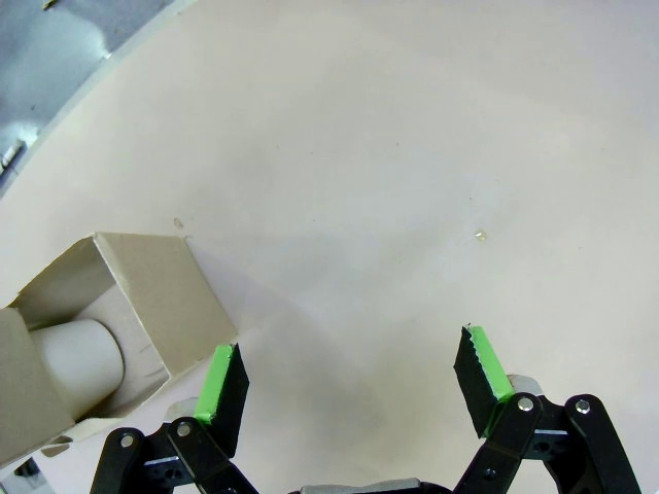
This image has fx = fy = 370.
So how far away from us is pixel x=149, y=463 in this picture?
8.1 centimeters

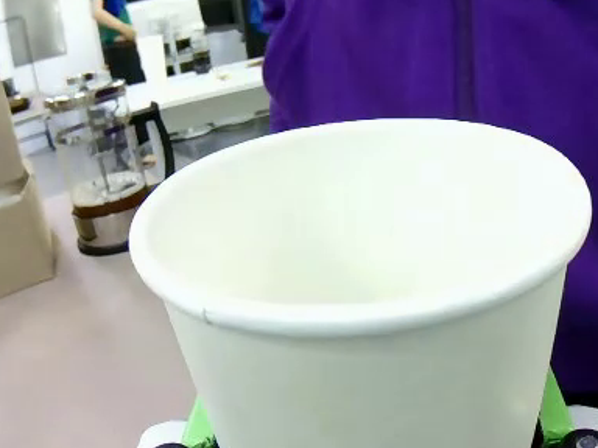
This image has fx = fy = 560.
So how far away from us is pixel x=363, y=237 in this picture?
14.2 centimeters

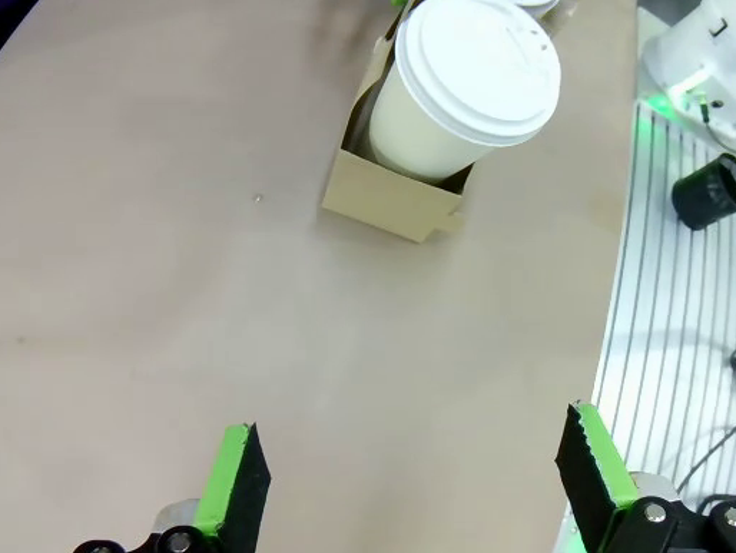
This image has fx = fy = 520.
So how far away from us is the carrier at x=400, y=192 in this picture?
32.5 centimeters

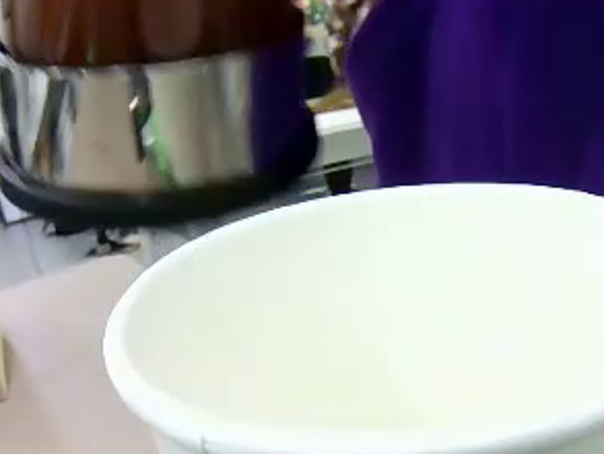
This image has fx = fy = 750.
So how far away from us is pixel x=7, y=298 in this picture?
78.8 centimeters

